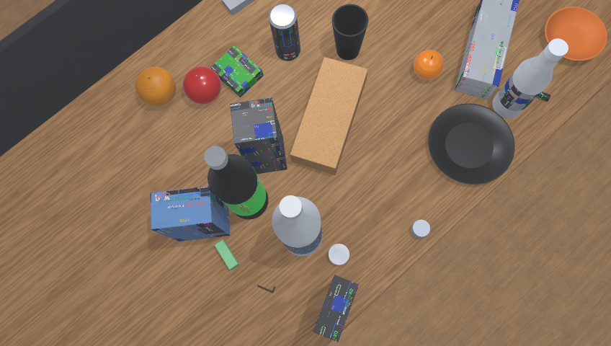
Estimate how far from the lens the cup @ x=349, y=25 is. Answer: 100.5 centimetres.
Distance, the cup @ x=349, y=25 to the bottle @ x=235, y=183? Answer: 44.4 centimetres.
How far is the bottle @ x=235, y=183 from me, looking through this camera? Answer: 75.9 centimetres.
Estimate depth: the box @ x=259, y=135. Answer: 79.9 centimetres.
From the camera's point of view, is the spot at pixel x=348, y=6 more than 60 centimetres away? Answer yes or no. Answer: Yes.
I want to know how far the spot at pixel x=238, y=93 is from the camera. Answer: 101.1 centimetres.
